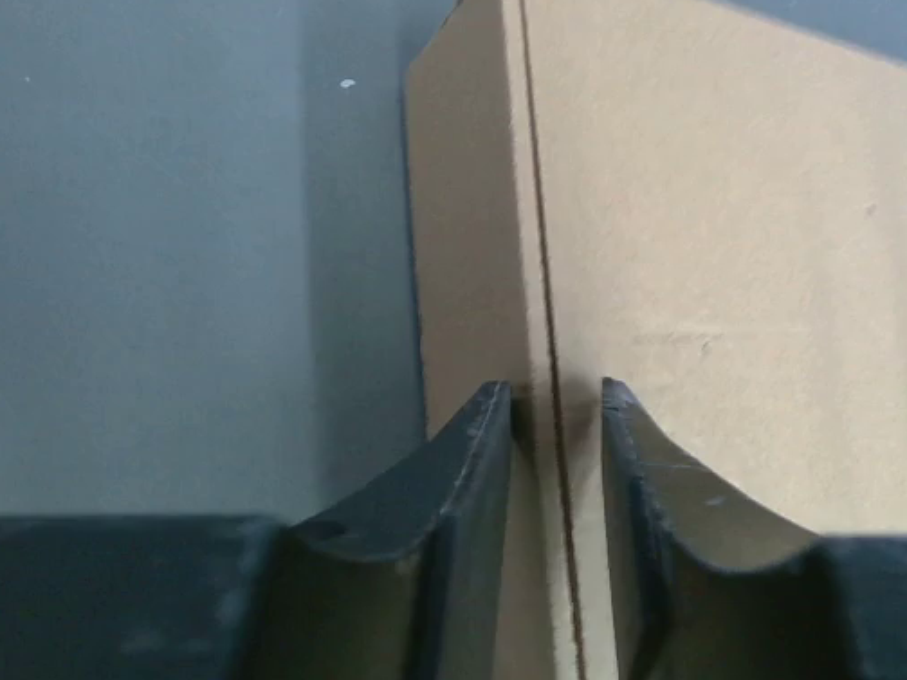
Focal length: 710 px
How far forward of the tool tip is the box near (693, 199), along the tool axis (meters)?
0.053 m.
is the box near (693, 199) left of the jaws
No.
